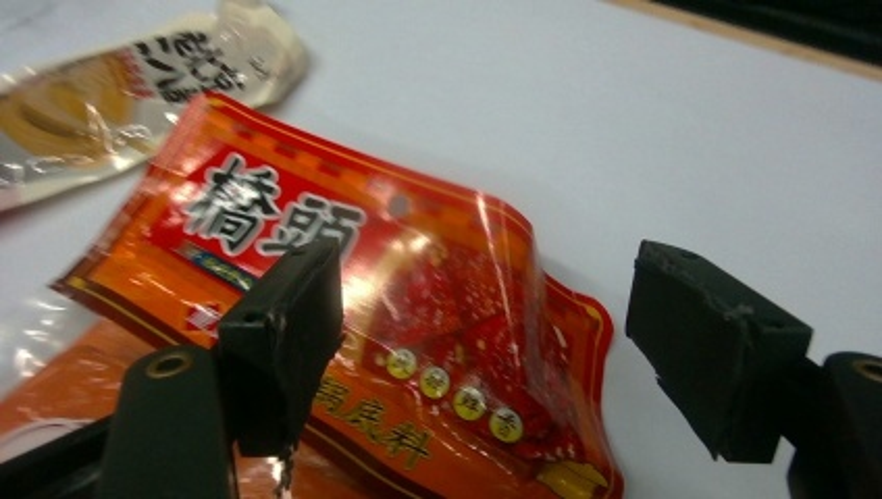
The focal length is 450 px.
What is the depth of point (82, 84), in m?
0.195
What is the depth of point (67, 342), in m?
0.149
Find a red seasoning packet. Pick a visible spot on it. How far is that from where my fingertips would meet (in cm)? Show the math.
Where the fingertips would meet: at (475, 275), depth: about 11.2 cm
Red seasoning packet: at (458, 404), depth: about 12.1 cm
Forward = object depth - fingertip depth = 12.1 - 11.2 = 0.9 cm
Right of the fingertips: about -0.4 cm
Down from the fingertips: about 3.5 cm
Straight-line distance = sqrt(forward^2 + right^2 + down^2) = sqrt(0.9^2 + (-0.4)^2 + 3.5^2) = 3.6 cm
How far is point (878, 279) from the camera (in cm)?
15.9
